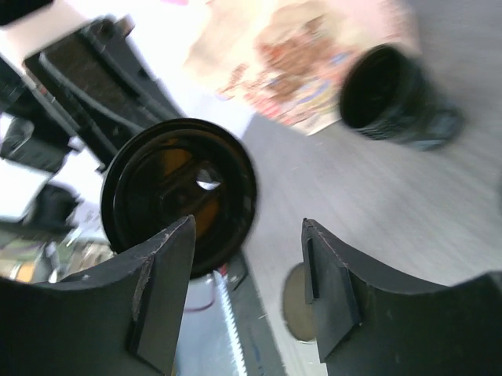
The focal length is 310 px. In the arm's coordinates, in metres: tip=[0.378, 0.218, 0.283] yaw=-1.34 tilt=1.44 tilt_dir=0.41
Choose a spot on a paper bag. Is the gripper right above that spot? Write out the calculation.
Paper bag: pixel (279, 56)
Going straight down, the gripper lands at: (481, 283)
Offset right in the image: about -0.087 m
Offset up in the image: about 0.278 m
Image right, in the arm's axes = (cos(yaw), sin(yaw)) = (cos(-1.34), sin(-1.34)) = (0.229, -0.973)
Image up, in the arm's axes = (-sin(yaw), cos(yaw)) = (0.973, 0.229)
Move = offset right * image right + offset up * image up = -0.087 * (0.229, -0.973) + 0.278 * (0.973, 0.229) = (0.251, 0.148) m
Target = tip + move = (0.378, 0.218) + (0.251, 0.148) = (0.629, 0.366) m
Length of the move = sqrt(0.251^2 + 0.148^2) = 0.291 m
Lined up (within 0.02 m)? 0.291 >= 0.02, so no
